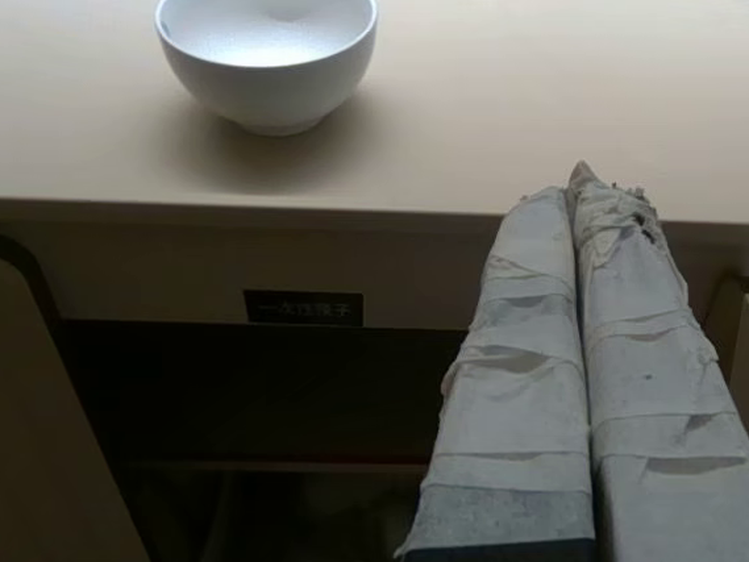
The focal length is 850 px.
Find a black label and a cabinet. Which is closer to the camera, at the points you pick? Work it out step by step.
Black label: at (302, 309), depth ≈ 49.7 cm
Cabinet: at (249, 437), depth ≈ 79.5 cm
Comparison: 49.7 < 79.5
Closer: black label
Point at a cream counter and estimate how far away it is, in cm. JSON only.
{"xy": [710, 123], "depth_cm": 51.8}
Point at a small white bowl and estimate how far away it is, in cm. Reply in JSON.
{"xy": [269, 44], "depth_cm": 50.4}
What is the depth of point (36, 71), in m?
0.502
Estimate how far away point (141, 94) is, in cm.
49.3
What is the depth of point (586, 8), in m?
0.608
